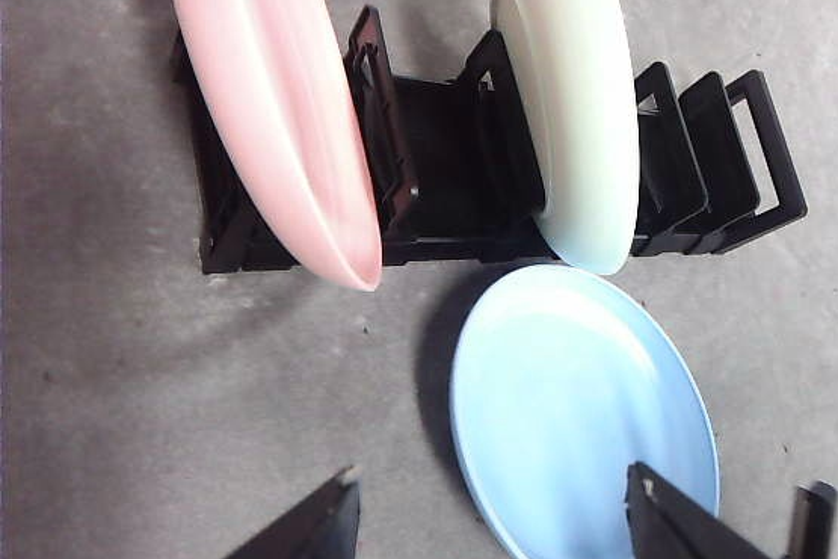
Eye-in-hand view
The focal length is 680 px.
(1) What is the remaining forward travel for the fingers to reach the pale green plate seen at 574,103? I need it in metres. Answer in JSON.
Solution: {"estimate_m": 0.199}
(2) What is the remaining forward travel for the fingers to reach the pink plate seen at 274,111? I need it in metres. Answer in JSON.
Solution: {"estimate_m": 0.117}
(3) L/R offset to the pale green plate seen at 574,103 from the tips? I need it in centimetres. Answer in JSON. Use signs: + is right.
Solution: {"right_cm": 3.3}
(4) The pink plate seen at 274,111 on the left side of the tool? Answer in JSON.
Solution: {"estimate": true}
